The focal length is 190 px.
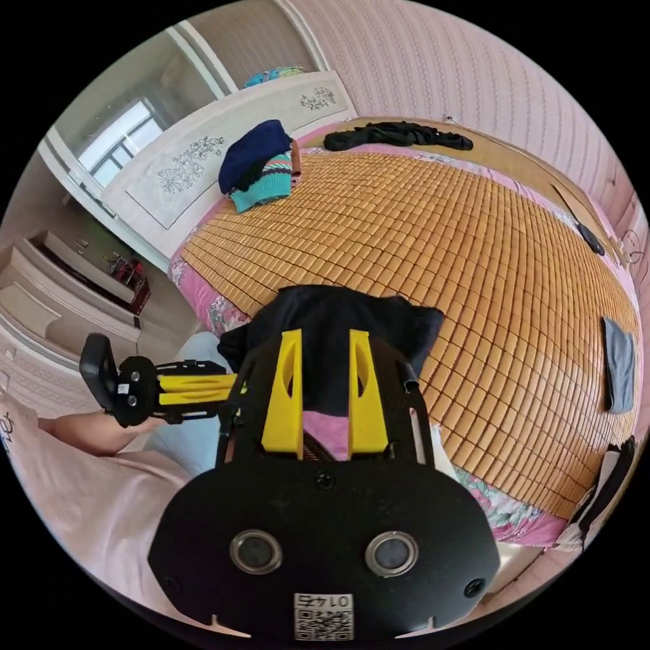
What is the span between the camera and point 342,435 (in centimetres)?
26.7

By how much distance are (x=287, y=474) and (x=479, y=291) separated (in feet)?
1.313

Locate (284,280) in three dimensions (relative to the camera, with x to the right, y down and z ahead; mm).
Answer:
(-90, -112, 408)

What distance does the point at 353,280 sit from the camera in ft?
1.169

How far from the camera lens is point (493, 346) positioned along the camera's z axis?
239mm

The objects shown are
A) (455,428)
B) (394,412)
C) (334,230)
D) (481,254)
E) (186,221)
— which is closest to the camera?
(394,412)

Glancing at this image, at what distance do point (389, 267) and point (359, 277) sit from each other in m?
0.065

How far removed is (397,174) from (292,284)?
1.704ft

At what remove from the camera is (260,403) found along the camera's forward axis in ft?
0.237

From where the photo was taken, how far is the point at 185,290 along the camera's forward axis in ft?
1.874

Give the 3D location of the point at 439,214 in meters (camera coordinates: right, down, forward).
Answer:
(0.287, -0.290, 0.369)

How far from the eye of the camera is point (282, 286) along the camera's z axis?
40.3 centimetres

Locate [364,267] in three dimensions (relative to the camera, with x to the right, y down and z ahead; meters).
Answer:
(0.080, -0.128, 0.362)

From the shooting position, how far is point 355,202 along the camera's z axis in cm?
45.0

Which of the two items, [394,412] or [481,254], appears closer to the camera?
[394,412]

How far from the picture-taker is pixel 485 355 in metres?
0.239

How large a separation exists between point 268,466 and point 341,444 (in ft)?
0.848

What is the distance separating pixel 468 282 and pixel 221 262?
0.653 m

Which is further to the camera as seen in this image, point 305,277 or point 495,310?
point 305,277

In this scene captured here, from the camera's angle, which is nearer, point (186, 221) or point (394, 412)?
point (394, 412)

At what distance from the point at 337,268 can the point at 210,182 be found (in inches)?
36.94

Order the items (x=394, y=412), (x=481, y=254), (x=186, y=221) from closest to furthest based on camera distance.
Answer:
(x=394, y=412) → (x=481, y=254) → (x=186, y=221)

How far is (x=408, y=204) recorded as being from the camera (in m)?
0.402
